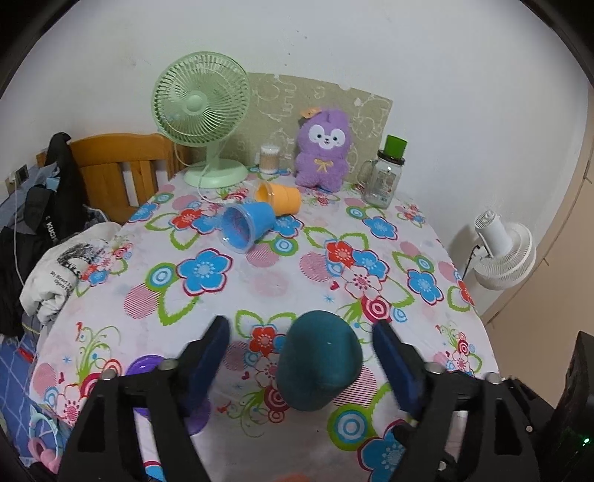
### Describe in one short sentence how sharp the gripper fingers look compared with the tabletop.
The gripper fingers look blurry, while the tabletop is fairly sharp.

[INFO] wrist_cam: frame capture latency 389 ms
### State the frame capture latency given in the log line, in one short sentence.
The frame capture latency was 389 ms.

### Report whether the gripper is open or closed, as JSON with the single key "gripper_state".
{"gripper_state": "open"}

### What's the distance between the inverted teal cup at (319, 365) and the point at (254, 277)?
21 cm

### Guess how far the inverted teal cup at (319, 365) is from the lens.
13 cm

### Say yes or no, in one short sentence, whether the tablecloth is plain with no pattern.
No, the tablecloth has a colourful floral pattern.

